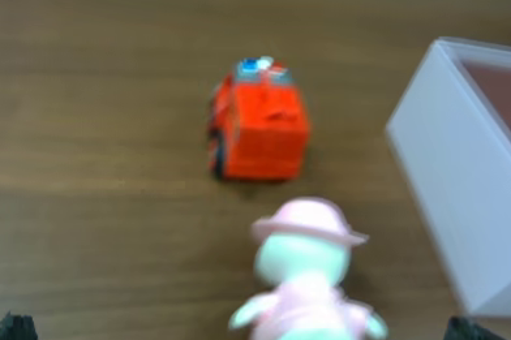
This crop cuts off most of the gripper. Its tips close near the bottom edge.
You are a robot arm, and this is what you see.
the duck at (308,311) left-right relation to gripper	right
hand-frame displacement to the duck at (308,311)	right 1.3 inches, down 2.8 inches and forward 3.3 inches
